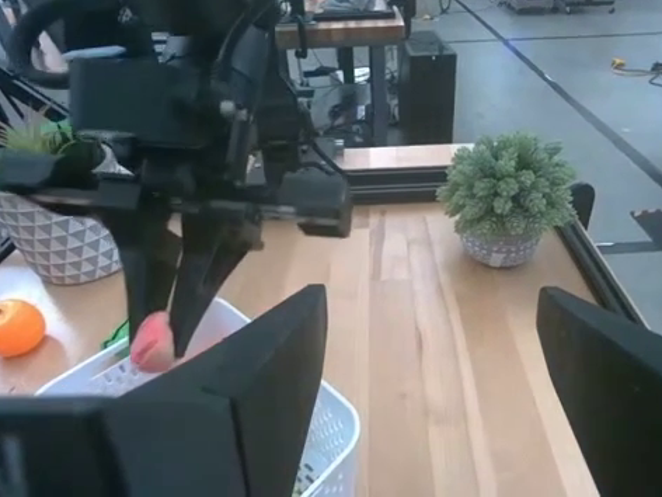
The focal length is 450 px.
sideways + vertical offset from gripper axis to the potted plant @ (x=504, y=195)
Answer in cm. Right by 10.9 cm, then down by 6.4 cm.
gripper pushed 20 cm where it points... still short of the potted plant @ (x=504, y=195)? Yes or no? Yes.
